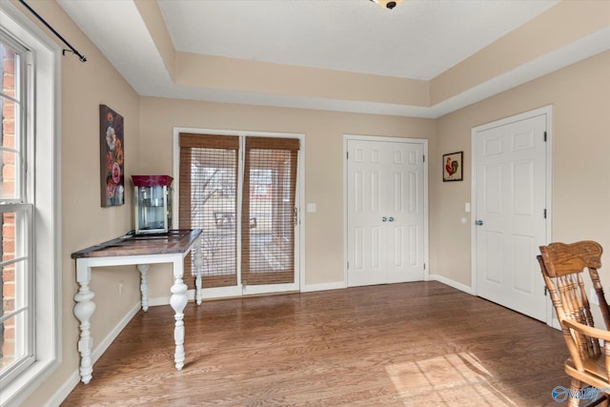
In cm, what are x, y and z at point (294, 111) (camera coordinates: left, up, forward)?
(13, 116, 374)

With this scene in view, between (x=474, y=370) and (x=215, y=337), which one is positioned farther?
(x=215, y=337)

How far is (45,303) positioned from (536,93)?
4.23m

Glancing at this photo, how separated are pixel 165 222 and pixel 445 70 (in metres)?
3.54

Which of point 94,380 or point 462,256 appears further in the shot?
point 462,256

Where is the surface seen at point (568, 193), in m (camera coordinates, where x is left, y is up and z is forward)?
(-2.33, 0.09, 2.61)

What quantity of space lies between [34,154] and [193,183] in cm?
180

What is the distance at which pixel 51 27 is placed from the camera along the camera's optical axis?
166 centimetres

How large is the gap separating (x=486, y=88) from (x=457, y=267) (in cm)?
222

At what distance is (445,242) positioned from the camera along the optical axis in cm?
410

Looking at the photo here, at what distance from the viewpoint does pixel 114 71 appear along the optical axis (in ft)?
8.54

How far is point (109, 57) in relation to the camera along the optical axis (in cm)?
242

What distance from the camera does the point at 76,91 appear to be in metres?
1.95

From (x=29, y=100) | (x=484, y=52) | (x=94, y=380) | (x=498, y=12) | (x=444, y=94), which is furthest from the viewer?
(x=444, y=94)

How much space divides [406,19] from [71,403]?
358cm

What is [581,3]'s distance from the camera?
6.95 feet

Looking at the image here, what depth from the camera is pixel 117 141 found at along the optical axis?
2.61 meters

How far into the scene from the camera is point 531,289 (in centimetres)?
296

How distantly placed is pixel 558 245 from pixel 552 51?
5.87 ft

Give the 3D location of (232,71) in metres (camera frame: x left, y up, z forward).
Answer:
(0.76, 1.38, 3.09)

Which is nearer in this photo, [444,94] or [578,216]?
[578,216]

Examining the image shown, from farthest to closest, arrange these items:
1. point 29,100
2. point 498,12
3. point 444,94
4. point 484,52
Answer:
point 444,94 → point 484,52 → point 498,12 → point 29,100

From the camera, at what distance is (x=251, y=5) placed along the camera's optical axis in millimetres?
2256
